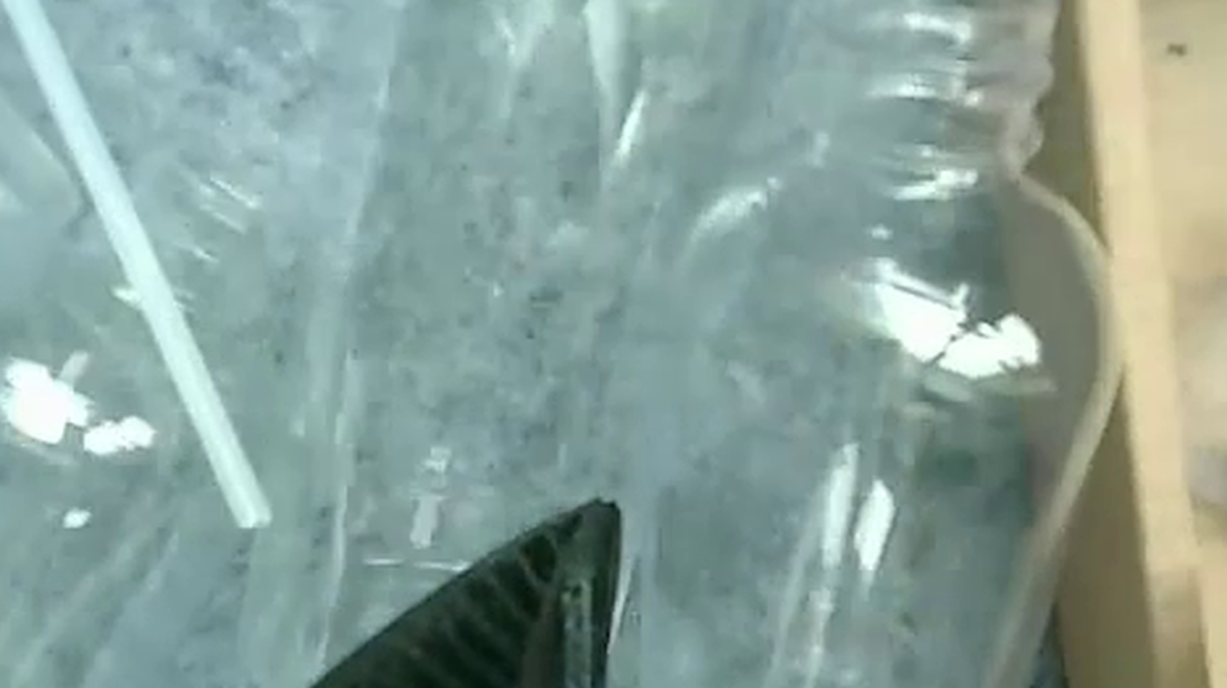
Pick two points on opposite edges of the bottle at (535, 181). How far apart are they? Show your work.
Actual span ≈ 3.6 cm
Opposite edges: (378, 133), (664, 221)
Apparent span = √((664 − 378)² + (221 − 133)²) = 299 px
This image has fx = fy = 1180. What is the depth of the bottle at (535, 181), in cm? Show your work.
Depth = focal length × actual span / apparent span = 1180 × 3.6 / 299 = 14.2 cm
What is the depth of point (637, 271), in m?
0.15
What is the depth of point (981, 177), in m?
0.14
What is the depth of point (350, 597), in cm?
15.4
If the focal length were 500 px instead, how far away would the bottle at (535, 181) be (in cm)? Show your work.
Depth = focal length × actual span / apparent span = 500 × 3.6 / 299 = 6.0 cm
